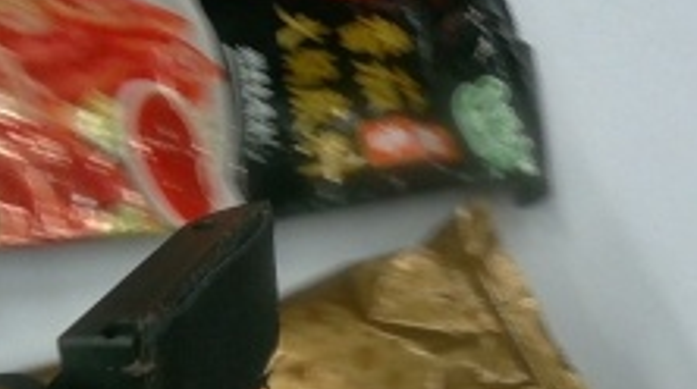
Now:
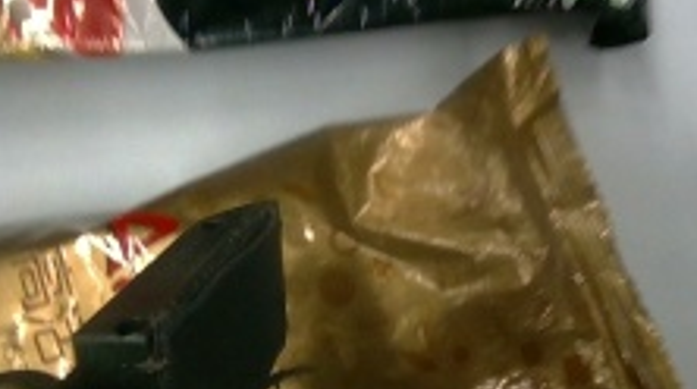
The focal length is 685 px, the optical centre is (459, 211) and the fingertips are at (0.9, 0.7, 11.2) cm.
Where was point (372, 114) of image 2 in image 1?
[378, 251]
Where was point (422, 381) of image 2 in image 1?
out of view
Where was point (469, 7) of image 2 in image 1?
[436, 183]
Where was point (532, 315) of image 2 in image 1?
[495, 371]
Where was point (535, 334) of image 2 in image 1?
[499, 384]
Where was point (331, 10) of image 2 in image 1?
[347, 191]
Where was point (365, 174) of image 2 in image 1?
[374, 286]
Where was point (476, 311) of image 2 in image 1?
[456, 369]
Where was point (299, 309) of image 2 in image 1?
[339, 373]
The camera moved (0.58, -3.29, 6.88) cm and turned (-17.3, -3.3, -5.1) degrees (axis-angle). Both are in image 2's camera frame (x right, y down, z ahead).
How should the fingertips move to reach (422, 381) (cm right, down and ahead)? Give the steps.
Match in image 1: out of view, so can't triangulate
Depth ~ 12.6 cm
Right of the camera = (x - centre x) * depth / focal length = (422 - 459) * 12.6 / 685 = -0.7 cm
Down from the camera = (y - centre y) * depth / focal length = (381 - 211) * 12.6 / 685 = 3.1 cm
Offset = (right, down, depth) - fingertips = (-0.7, 3.1, 12.6) - (0.9, 0.7, 11.2) = (-1.6, 2.4, 1.4) cm
Would the fingertips close on that exact spot? no
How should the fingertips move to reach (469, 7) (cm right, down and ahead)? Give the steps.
Match in image 1: (436, 183)
Lens distortion: small
With the camera's turn undone = (436, 183) rotated by (17.3, 3.3, 5.1) degrees = (488, -34)
Shift in y = -34 - 7 = -41 px
Pixels from centre = -34 - 211 = -245 px
Depth = (focal length * move down - pixels from centre * move ahead) / shift = (685 * (-3.29) - (-245) * 6.88) / (-41) = (-2253.65 - (-1685.6)) / (-41) = -568.05 / (-41) = 13.9 cm
Right of the camera = (x - centre x) * depth / focal length = (469 - 459) * 13.9 / 685 = 0.2 cm
Down from the camera = (y - centre y) * depth / focal length = (7 - 211) * 13.9 / 685 = -4.1 cm
Offset = (right, down, depth) - fingertips = (0.2, -4.1, 13.9) - (0.9, 0.7, 11.2) = (-0.7, -4.8, 2.7) cm
Would the fingertips close on that exact spot? no
